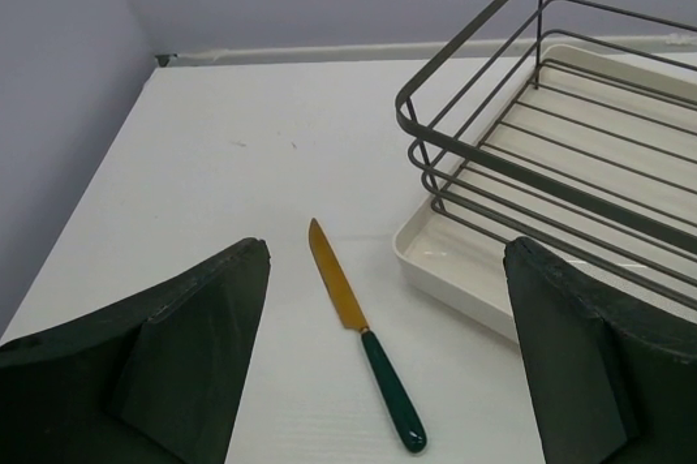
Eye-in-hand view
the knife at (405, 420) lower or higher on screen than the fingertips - lower
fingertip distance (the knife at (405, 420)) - 19.0 cm
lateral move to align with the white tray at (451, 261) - right by 3.8 cm
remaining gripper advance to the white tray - 10.3 cm
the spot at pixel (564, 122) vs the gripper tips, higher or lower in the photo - higher
